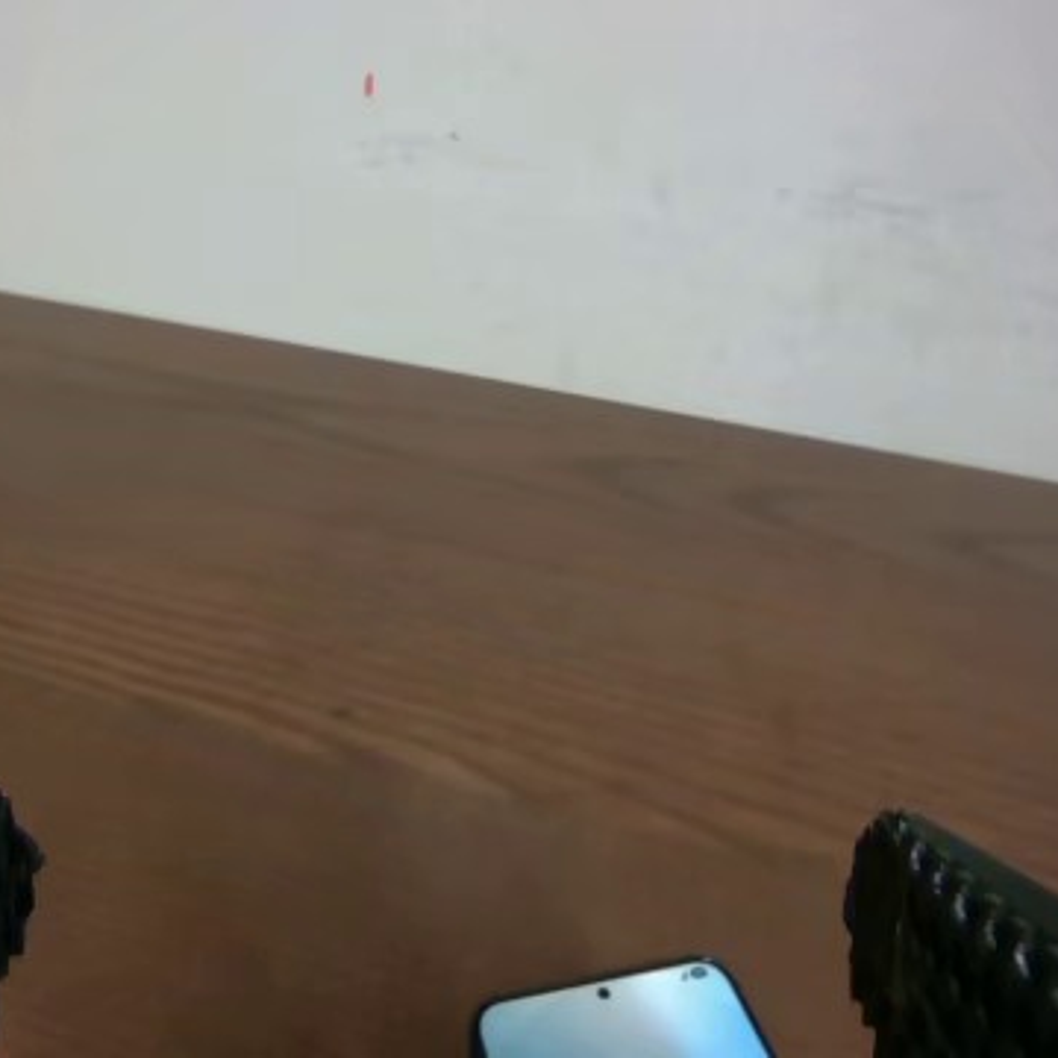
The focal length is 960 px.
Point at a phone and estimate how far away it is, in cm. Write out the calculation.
Pixel: (656, 1012)
Endpoints: (483, 1008), (747, 1008)
Apparent span = 747 - 483 = 264 px
Actual span ~ 7.0 cm
Distance from the camera = focal length * actual span / apparent span = 960 * 7.0 / 264 = 25.5 cm
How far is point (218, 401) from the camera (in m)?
0.554
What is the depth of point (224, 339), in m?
0.633
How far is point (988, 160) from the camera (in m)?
0.503
